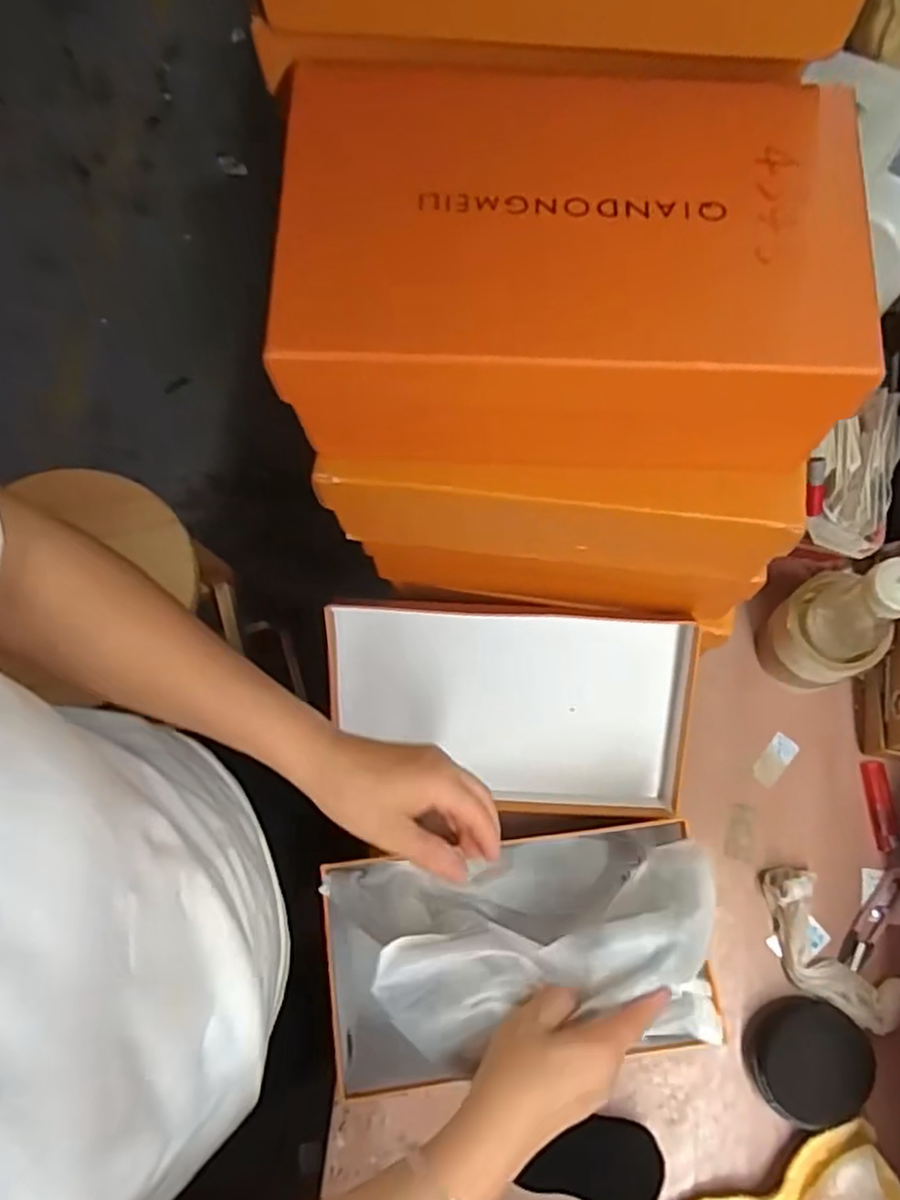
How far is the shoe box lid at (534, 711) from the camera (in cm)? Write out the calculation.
Edges: (331, 701), (685, 720)
Physical span ≈ 29.5 cm
Apparent span = sqrt((685 - 331)^2 + (720 - 701)^2) = 355 px
Focal length ≈ 710 px
Distance = focal length * physical span / apparent span = 710 * 29.5 / 355 = 59.0 cm
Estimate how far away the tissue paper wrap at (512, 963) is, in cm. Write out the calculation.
Edges: (374, 972), (712, 931)
Physical span ≈ 22.6 cm
Apparent span = sqrt((712 - 374)^2 + (972 - 931)^2) = 340 px
Distance = focal length * physical span / apparent span = 710 * 22.6 / 340 = 47.2 cm
